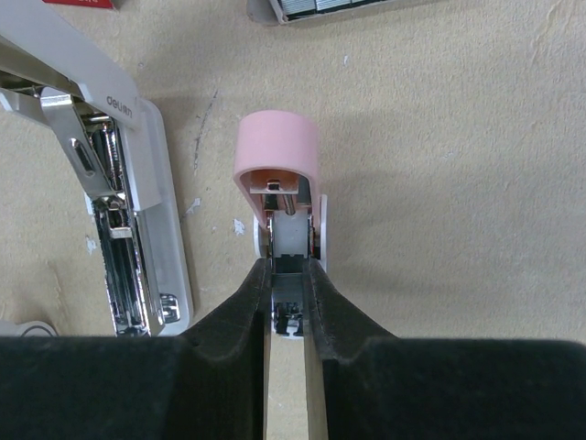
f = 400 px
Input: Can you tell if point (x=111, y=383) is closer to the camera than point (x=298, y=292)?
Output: yes
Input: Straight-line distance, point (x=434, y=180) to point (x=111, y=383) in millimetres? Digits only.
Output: 153
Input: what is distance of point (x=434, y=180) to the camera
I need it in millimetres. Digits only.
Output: 163
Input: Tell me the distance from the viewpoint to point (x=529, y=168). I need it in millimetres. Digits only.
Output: 159
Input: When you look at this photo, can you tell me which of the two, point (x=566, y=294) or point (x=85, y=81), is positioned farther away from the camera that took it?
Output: point (x=566, y=294)
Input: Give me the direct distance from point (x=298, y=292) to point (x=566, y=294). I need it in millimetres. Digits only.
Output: 116
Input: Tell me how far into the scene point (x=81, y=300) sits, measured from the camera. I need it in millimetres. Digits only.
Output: 191
